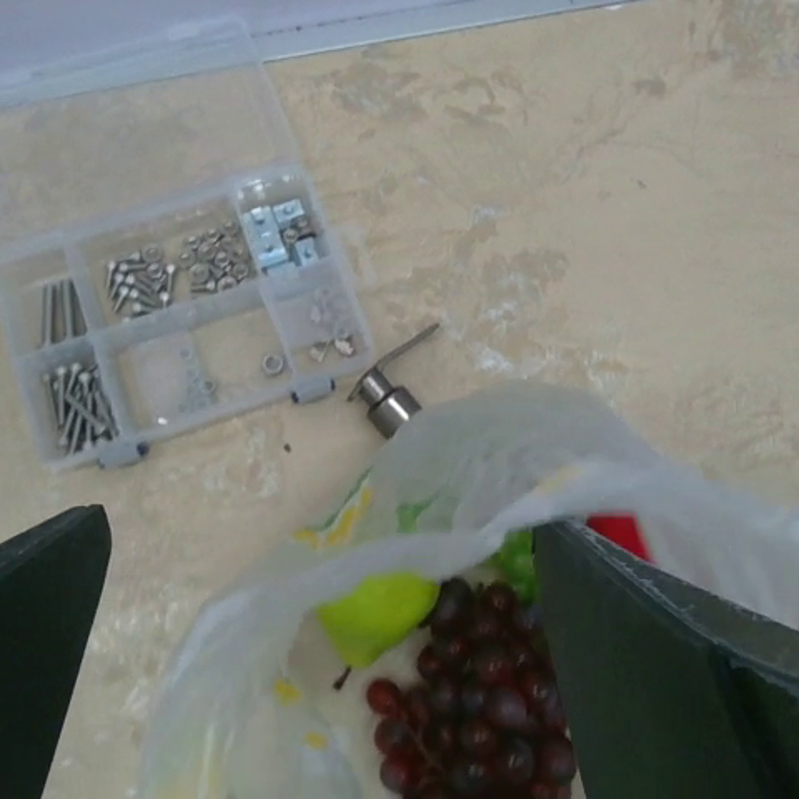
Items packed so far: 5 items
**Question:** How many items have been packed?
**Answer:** 5 items have been packed so far.

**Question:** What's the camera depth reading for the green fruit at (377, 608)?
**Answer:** Around 34.9 cm.

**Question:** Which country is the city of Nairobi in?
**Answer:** Kenya

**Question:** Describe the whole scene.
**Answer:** An open, clear plastic case with compartments of screws, nuts and other small metal parts lies on a worn beige surface. Next to it is a small metal piece with a thin arm, partly behind a translucent plastic bag. The bag holds dark red grapes, a yellow-green pear-like fruit and other green and red items, with dark gripper fingers at the edges.

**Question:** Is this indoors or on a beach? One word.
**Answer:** Indoors

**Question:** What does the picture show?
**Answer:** A gripper is over a plastic bag of fruit, near an open case of small metal hardware on a beige surface.

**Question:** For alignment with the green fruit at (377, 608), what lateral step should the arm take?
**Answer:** Around 1.8 cm right.

